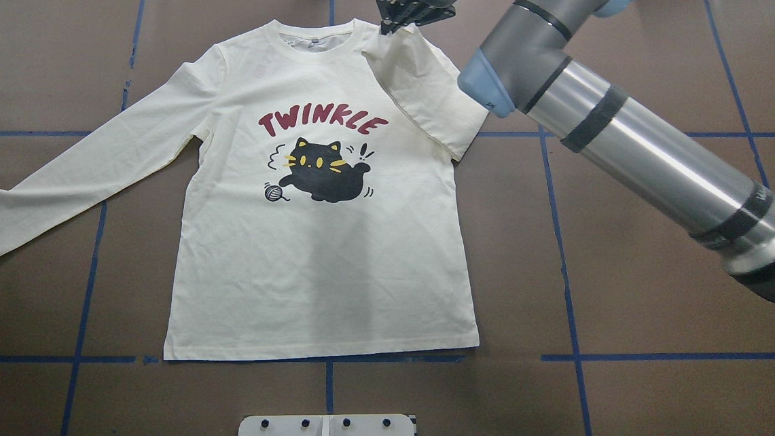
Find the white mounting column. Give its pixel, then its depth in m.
(367, 424), 0.709 m
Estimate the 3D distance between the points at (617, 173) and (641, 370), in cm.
44.3
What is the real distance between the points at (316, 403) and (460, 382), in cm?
22.8
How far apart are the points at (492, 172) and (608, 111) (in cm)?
39.7
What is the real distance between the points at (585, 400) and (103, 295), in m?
0.790
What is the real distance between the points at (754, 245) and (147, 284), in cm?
80.2
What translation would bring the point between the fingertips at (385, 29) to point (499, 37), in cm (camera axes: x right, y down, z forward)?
10.4, 8.0, -21.1
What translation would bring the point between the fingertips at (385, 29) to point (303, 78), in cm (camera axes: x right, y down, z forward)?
-14.1, 2.5, 20.7
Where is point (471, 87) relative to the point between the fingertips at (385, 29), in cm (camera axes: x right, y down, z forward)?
7.7, 13.2, -20.0
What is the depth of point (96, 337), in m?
0.763
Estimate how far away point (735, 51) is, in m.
0.979
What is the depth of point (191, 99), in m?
0.913
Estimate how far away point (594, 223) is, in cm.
84.2
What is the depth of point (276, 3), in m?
1.010
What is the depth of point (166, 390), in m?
0.735
